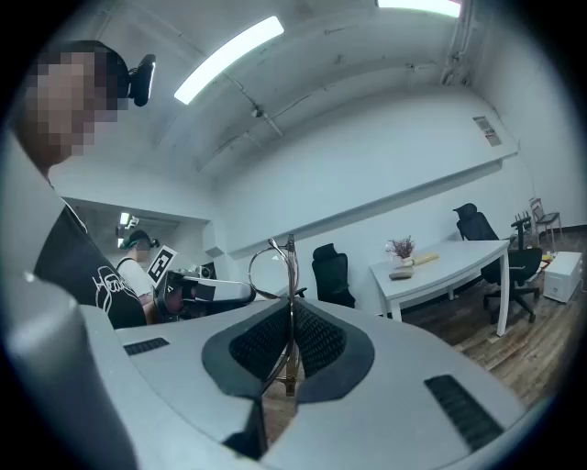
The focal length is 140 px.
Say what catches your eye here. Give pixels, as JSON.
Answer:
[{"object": "beige glasses case", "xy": [402, 273]}]

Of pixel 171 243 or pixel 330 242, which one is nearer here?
pixel 330 242

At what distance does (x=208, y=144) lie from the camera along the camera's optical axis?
2022 mm

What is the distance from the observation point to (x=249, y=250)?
2.337m

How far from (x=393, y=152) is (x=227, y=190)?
2.771 metres

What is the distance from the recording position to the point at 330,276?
5.301 ft

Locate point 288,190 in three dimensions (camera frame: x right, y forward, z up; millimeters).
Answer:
(-81, 1915, 595)

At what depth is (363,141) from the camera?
152.6 centimetres

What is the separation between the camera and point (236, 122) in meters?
1.796

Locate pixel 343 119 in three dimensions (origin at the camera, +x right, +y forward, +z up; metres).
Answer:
(0.724, 1.637, 1.653)

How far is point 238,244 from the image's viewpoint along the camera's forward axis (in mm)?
2254

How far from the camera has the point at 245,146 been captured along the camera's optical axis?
2147mm

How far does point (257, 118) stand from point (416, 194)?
7.887 ft

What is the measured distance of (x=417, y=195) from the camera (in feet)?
4.473

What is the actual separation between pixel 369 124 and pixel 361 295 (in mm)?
2312

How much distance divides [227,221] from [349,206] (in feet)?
6.740

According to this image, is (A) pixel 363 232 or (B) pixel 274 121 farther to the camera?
(B) pixel 274 121

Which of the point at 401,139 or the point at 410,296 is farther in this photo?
the point at 401,139
